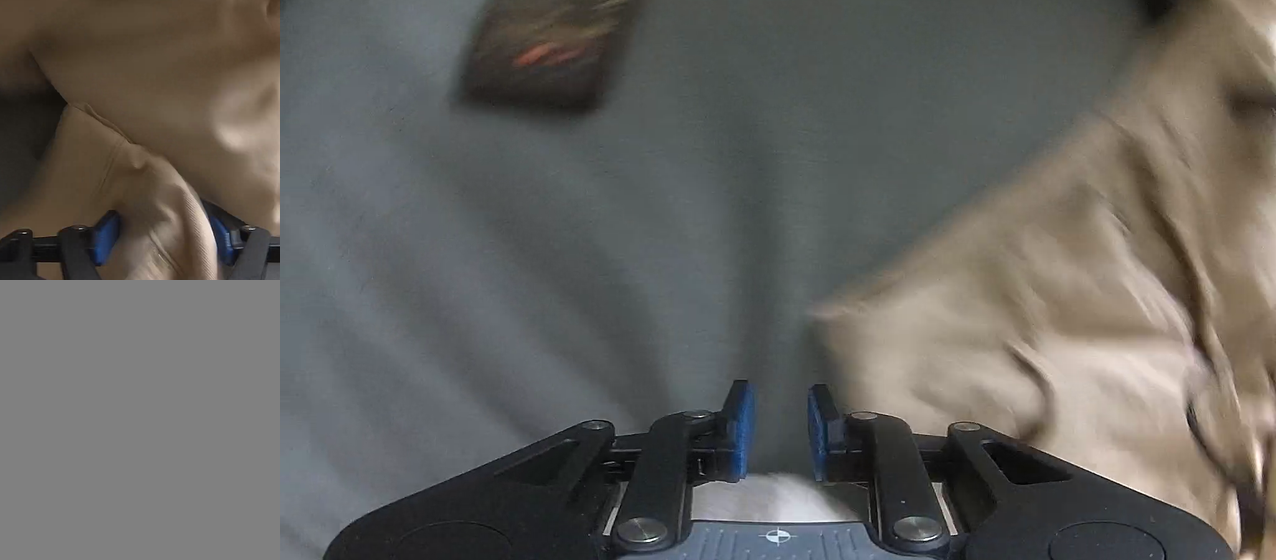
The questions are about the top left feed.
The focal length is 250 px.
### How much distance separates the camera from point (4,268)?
64 mm

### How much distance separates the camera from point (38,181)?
214 mm

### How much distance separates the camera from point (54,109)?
248 mm

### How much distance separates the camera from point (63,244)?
86 mm

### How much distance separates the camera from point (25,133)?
240 mm

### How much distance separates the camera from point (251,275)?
61 mm

